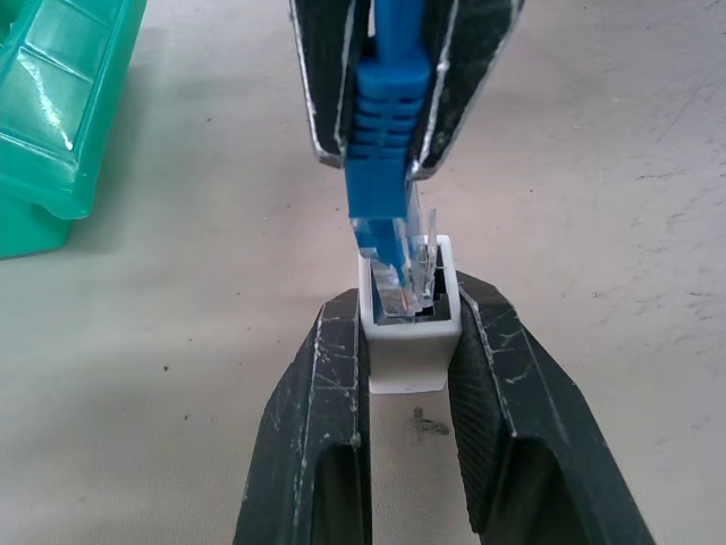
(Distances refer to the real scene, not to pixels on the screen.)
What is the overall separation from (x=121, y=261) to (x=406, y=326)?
90 millimetres

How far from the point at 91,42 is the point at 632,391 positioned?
0.589 ft

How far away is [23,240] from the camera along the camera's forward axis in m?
0.127

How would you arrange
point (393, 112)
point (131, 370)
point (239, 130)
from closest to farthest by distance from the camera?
point (393, 112) < point (131, 370) < point (239, 130)

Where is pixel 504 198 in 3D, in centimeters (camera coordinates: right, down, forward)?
(4.0, -2.1, 12.7)

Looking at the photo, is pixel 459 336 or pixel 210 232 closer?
pixel 459 336

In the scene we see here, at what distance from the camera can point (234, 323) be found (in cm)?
11.1

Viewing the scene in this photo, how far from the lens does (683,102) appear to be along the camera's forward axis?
140mm

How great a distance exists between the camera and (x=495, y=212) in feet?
0.406

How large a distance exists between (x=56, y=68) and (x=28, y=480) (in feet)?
0.357

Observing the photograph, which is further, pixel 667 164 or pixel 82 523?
pixel 667 164

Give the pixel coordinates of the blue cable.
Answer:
(385, 102)

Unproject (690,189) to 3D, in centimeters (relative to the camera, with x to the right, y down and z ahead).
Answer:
(9.1, -2.3, 12.3)

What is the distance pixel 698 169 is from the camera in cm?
12.6

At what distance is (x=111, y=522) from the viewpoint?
0.091 meters

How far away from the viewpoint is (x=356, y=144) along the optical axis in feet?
0.199

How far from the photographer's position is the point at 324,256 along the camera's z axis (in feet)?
0.393

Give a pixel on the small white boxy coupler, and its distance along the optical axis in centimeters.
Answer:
[408,329], 8.0 centimeters
